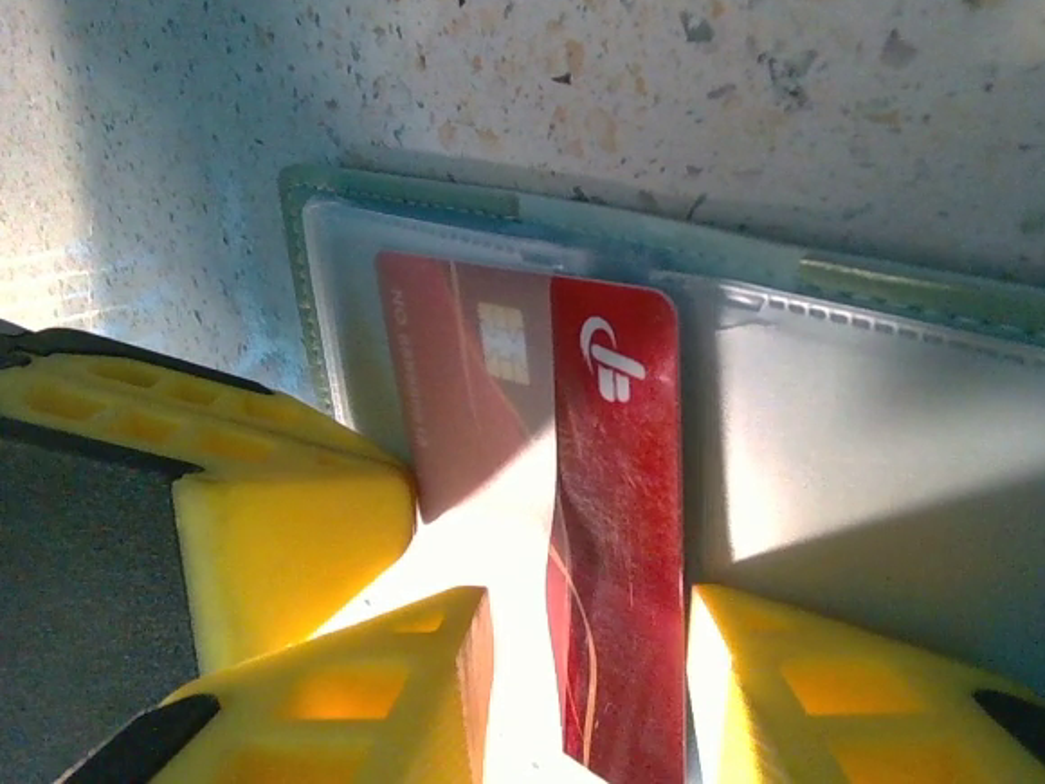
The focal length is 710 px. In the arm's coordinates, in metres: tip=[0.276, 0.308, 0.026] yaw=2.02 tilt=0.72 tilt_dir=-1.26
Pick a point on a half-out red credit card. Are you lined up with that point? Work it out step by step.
Half-out red credit card: pixel (613, 442)
Spot straight below the gripper: (618, 597)
Gap right in the picture ≈ -0.001 m
Gap up in the picture ≈ 0.024 m
Picture right, in the arm's axes = (cos(yaw), sin(yaw)) = (cos(2.02), sin(2.02)) = (-0.434, 0.901)
Picture up, in the arm's axes = (-sin(yaw), cos(yaw)) = (-0.901, -0.434)
Move = gap right × picture right + gap up × picture up = -0.001 × (-0.434, 0.901) + 0.024 × (-0.901, -0.434) = (-0.021, -0.011) m
New position = tip + move = (0.276, 0.308) + (-0.021, -0.011) = (0.255, 0.297) m
Distance to move = √((-0.021)² + (-0.011)²) = 0.024 m
Lined up (within 0.02 m)? 0.024 ≥ 0.02, so no
